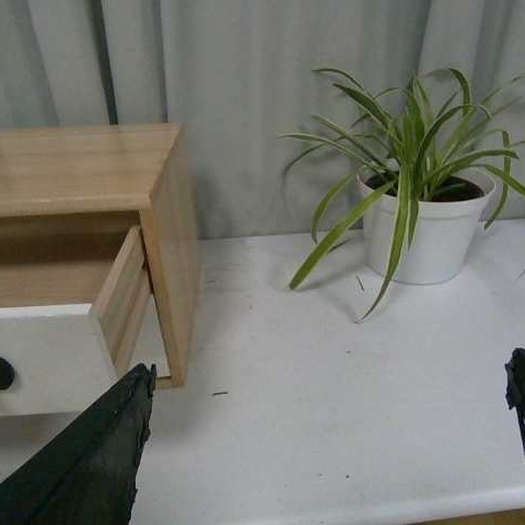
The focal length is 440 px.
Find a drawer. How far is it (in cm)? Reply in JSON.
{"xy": [53, 316], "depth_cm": 23.4}
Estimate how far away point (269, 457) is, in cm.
38.1
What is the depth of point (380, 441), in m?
0.39
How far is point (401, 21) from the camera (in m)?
0.57
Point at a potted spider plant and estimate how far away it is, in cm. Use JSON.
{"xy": [424, 163], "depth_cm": 57.8}
